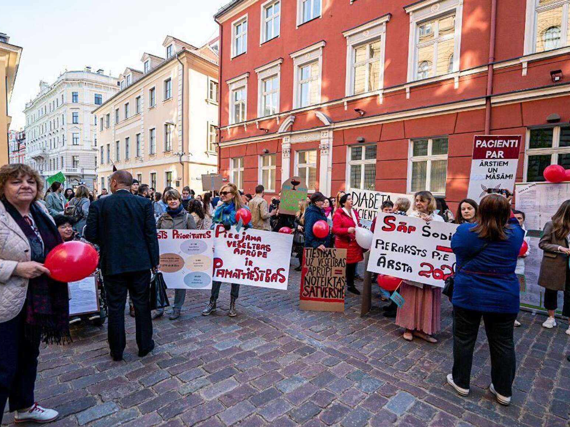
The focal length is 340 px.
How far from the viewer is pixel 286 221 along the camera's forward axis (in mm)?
9361

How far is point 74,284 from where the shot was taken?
420 centimetres

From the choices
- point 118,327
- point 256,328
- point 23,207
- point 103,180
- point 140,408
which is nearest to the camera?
point 23,207

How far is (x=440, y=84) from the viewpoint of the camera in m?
10.3

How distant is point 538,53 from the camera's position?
8.50 meters

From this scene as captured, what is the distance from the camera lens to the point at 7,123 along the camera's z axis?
22.4m

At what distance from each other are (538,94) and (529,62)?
91cm

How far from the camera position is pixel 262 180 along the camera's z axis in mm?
16566

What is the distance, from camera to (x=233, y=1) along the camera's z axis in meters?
17.3

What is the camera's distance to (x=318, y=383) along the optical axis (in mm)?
3174

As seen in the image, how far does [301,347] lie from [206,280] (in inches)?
67.7

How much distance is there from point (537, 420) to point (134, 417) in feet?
10.5

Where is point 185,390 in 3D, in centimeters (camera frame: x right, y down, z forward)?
(-88, 157, 300)

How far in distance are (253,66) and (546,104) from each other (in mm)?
12480

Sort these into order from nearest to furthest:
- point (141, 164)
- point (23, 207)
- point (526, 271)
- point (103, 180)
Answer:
1. point (23, 207)
2. point (526, 271)
3. point (141, 164)
4. point (103, 180)

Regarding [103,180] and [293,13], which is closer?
[293,13]

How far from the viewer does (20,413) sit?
2500mm

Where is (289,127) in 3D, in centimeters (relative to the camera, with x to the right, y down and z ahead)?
(18, -377, 1485)

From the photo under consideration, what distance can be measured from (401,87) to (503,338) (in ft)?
32.3

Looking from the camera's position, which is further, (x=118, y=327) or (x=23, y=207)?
(x=118, y=327)

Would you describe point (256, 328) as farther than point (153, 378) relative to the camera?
Yes

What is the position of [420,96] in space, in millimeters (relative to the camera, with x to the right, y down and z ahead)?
(4245, -3655, 10700)

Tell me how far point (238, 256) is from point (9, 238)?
3.12 m
